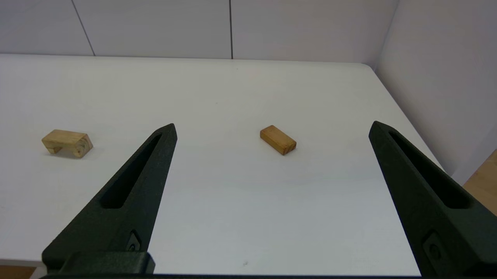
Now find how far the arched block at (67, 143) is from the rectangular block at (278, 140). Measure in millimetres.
Roughly 351 millimetres
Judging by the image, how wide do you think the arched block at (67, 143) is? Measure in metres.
Roughly 0.034 metres
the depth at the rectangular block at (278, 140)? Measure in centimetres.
Roughly 43.2 centimetres
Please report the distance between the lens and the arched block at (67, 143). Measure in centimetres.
Roughly 41.1 centimetres
